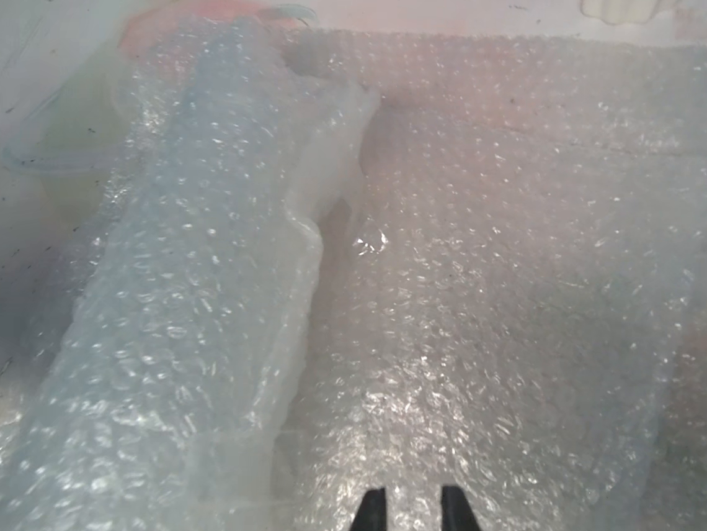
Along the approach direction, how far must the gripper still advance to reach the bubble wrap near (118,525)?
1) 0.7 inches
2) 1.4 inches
1) 0.7 inches
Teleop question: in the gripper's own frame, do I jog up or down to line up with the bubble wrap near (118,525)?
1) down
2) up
1) down
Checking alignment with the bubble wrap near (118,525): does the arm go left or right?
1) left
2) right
1) left
